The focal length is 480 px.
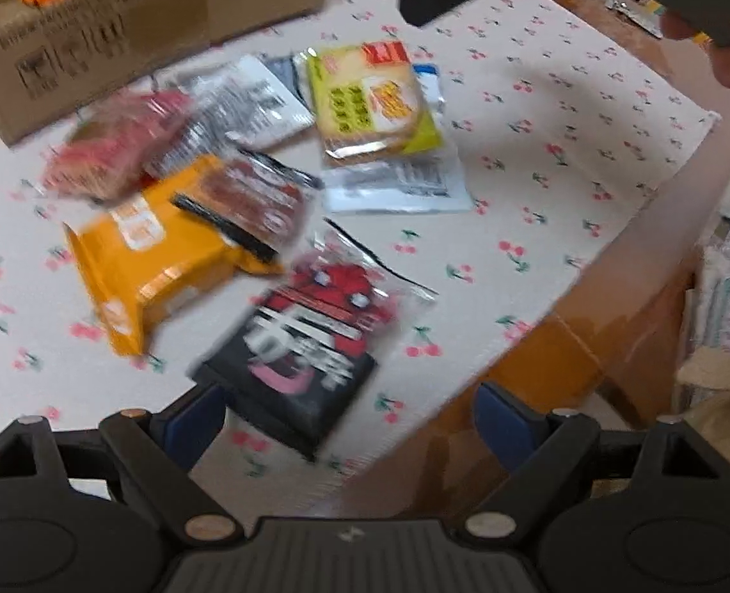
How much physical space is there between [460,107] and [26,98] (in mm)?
267

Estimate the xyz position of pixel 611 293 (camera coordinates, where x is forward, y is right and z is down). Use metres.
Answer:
(0.223, 0.127, 0.000)

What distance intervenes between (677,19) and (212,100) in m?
0.22

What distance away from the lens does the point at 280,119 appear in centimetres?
23.1

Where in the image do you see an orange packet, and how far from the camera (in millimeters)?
[158, 254], 174 millimeters

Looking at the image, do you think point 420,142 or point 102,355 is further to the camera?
point 420,142

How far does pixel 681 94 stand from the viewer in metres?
0.34

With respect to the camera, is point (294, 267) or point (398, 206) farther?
point (398, 206)

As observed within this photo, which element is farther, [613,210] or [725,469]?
[613,210]

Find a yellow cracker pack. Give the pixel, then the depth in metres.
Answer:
[372, 100], 0.227 metres

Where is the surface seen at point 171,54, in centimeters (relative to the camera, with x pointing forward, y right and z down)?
(26.2, -12.5, -15.6)

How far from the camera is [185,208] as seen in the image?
0.578 feet

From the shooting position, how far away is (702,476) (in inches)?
2.83

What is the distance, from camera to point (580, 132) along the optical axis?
282 millimetres

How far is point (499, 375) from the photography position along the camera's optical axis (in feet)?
0.64

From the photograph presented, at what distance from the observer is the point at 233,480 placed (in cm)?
16.2

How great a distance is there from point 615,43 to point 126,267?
45.0 cm

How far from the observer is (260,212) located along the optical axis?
192mm

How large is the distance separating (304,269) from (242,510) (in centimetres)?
10.2
